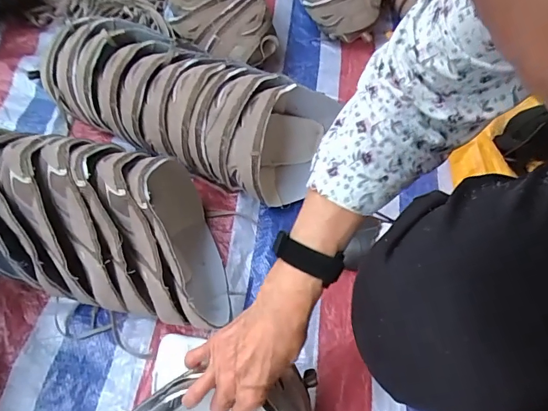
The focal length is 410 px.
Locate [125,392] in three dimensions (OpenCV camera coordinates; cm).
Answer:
(-19.7, 24.9, 54.7)

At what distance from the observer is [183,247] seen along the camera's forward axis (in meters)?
0.629

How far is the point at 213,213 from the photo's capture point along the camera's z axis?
684mm

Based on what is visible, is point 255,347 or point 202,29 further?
point 202,29

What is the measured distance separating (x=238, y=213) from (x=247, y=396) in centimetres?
35.0

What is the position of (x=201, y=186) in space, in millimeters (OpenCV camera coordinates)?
(-124, -33, 708)

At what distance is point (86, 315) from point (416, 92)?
1.707ft

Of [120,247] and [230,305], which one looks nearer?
[120,247]

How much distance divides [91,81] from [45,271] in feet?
1.007

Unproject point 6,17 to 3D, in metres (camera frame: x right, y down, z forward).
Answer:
(-0.562, -0.394, 0.873)

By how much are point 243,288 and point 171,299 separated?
13.8cm

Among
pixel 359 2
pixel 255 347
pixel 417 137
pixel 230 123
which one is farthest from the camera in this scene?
pixel 359 2

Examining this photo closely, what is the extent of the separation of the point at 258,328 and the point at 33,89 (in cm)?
71.2

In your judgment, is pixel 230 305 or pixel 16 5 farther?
pixel 16 5

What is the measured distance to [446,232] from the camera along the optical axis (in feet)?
0.749

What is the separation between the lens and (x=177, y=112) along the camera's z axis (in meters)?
0.623

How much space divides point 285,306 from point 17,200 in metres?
0.382

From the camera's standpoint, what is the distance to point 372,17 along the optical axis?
2.944 ft

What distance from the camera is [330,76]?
2.874 feet

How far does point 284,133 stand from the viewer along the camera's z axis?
27.11 inches

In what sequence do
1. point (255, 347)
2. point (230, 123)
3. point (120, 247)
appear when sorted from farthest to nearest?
point (230, 123), point (120, 247), point (255, 347)

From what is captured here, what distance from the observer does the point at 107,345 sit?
575 mm

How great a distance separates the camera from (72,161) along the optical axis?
53.1 centimetres
